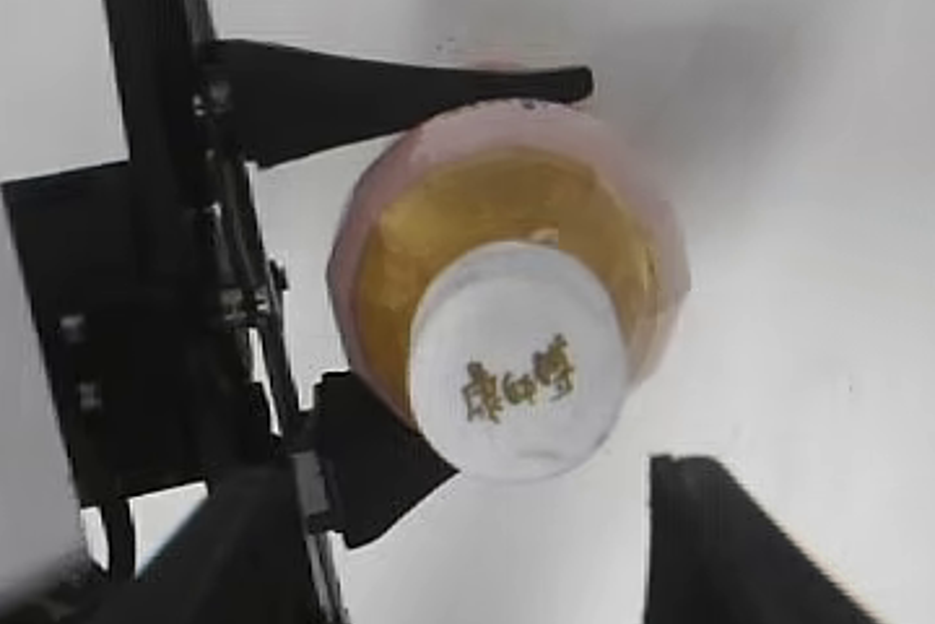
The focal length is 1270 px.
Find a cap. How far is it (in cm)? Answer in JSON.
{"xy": [518, 370], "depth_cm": 17.6}
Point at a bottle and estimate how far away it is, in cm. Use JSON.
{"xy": [507, 274], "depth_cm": 17.7}
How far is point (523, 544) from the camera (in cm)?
41.3
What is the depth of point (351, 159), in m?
0.415
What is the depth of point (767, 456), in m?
0.386
